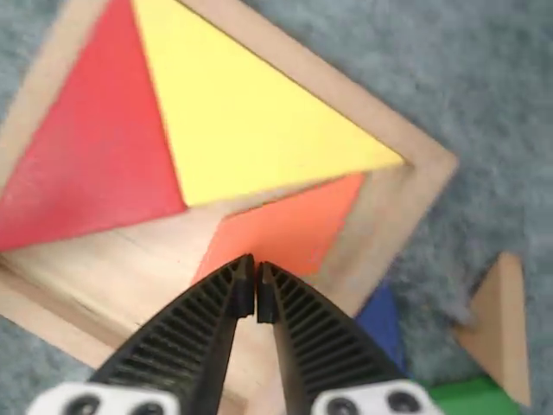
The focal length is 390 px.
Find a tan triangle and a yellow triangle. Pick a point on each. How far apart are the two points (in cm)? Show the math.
Tan triangle: pixel (501, 332), depth ≈ 11.9 cm
Yellow triangle: pixel (251, 121), depth ≈ 12.1 cm
Difference in the image plane ≈ 10.0 cm
Depth difference = 12.1 - 11.9 = 0.2 cm
Straight-line distance = √(difference in the image plane² + depth difference²) = √(10.0² + 0.2²) = 10.0 cm
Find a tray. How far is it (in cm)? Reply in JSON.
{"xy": [432, 163], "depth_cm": 12.1}
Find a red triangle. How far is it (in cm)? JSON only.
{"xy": [87, 165], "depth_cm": 12.3}
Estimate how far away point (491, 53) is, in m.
0.121
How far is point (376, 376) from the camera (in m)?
0.083
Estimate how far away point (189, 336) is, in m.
0.092
